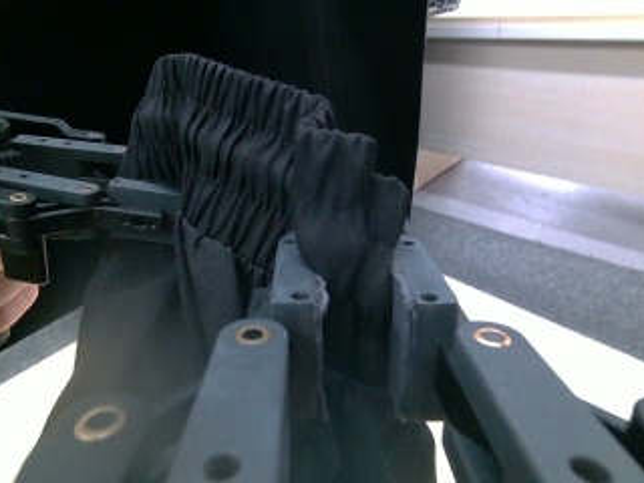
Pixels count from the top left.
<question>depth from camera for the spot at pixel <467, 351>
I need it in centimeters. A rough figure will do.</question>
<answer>7 centimeters</answer>
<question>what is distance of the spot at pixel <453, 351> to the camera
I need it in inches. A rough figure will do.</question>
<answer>3 inches</answer>
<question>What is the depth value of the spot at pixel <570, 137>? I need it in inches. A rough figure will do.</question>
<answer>53 inches</answer>
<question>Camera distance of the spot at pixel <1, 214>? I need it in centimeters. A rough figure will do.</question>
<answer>14 centimeters</answer>
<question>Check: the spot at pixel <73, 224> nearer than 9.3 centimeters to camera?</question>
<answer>nope</answer>
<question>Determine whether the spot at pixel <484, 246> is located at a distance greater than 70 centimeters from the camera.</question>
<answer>yep</answer>
